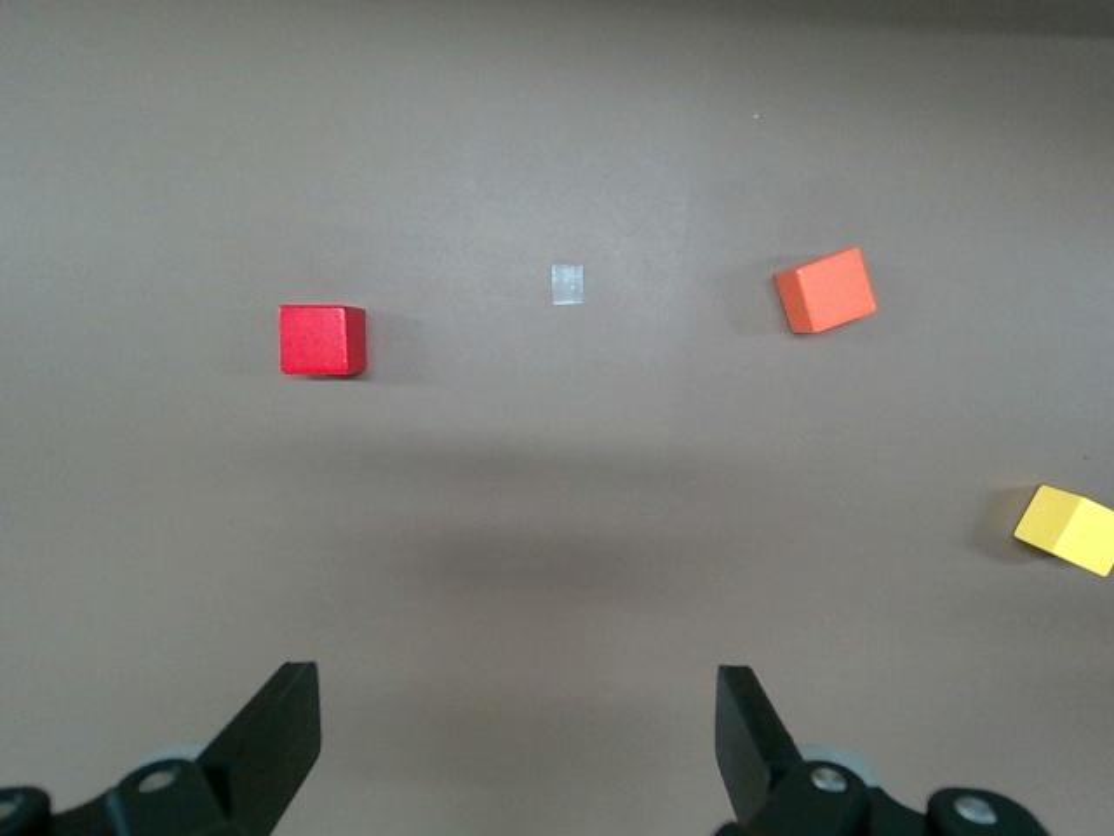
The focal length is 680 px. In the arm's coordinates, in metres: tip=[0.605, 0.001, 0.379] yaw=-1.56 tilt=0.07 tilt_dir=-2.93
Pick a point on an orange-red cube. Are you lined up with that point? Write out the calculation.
Orange-red cube: at (825, 288)
Spot straight below the gripper: (542, 426)
Gap right in the image ≈ 0.207 m
Gap up in the image ≈ 0.105 m
Image right, in the arm's axes = (cos(yaw), sin(yaw)) = (cos(-1.56), sin(-1.56)) = (0.011, -1.000)
Image up, in the arm's axes = (-sin(yaw), cos(yaw)) = (1.000, 0.011)
Move = gap right × image right + gap up × image up = 0.207 × (0.011, -1.000) + 0.105 × (1.000, 0.011) = (0.107, -0.206) m
New position = tip + move = (0.605, 0.001) + (0.107, -0.206) = (0.712, -0.205) m
Length of the move = √(0.107² + (-0.206)²) = 0.232 m
Lined up (within 0.02 m)? 0.232 ≥ 0.02, so no
